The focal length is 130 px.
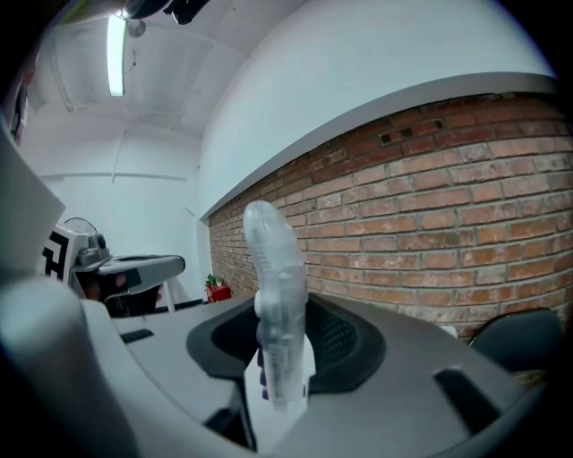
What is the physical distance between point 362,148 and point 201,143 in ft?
9.175

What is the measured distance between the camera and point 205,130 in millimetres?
1968

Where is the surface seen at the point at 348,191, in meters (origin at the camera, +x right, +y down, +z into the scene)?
(0.227, -0.129, 0.461)

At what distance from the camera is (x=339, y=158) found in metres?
0.476

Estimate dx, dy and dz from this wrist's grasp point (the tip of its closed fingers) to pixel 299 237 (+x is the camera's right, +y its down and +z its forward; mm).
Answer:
(68, -4, 530)

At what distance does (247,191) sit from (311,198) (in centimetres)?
60.3

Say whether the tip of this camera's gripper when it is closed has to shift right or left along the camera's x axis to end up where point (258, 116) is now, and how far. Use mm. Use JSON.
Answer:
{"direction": "left", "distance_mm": 156}

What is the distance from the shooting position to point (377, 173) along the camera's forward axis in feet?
1.256

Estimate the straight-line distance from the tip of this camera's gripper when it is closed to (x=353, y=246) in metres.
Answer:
0.424

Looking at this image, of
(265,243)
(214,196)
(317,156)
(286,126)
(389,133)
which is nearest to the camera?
(265,243)

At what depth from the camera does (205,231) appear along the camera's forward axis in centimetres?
196.9

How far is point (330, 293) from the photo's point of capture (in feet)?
1.681

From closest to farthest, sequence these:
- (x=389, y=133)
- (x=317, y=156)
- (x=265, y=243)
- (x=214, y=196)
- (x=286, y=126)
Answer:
(x=265, y=243), (x=389, y=133), (x=286, y=126), (x=317, y=156), (x=214, y=196)

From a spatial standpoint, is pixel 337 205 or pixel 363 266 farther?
pixel 337 205

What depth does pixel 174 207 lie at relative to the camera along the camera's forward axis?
1.754 m

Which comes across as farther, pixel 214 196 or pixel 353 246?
pixel 214 196

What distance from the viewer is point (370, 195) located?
40.5 cm

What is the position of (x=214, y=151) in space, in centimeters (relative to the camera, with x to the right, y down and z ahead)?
(-80.5, -84.4, 128.8)

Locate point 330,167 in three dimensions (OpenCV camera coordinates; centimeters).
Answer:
(17.9, -24.1, 50.7)

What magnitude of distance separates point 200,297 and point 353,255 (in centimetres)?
238.7

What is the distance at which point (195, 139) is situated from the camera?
6.513 feet

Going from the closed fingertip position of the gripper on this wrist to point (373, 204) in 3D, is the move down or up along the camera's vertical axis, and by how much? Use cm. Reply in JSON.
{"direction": "up", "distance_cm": 12.8}

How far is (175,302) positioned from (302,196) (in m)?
2.409

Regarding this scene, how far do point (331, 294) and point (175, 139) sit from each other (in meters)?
3.088

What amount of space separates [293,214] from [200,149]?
253.2 centimetres

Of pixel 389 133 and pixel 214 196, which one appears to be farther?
pixel 214 196

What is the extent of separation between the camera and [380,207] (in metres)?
0.382
